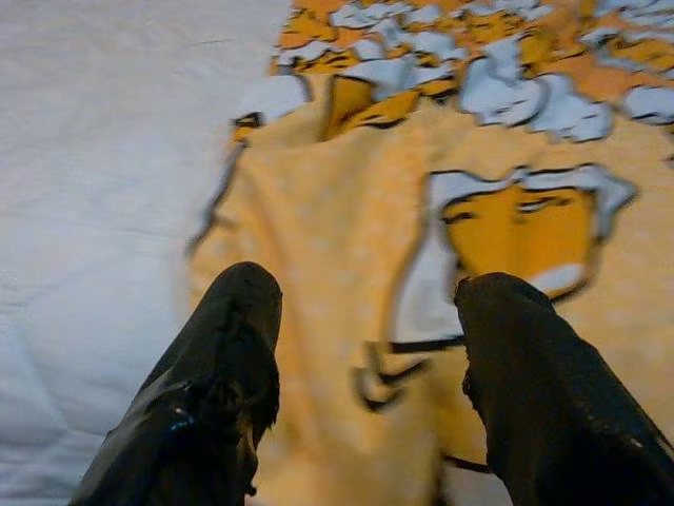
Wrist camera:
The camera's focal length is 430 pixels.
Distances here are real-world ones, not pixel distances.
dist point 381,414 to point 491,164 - 24.6 cm.
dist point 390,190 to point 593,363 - 26.7 cm.
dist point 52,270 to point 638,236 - 43.5 cm.
